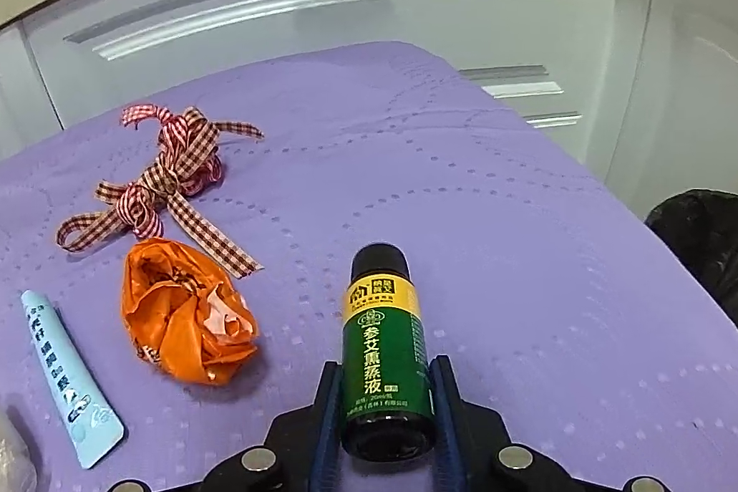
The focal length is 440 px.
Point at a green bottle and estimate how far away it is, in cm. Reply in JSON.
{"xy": [383, 359], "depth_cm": 11.1}
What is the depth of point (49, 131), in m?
0.431
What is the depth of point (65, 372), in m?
0.129
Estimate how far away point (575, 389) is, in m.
0.130
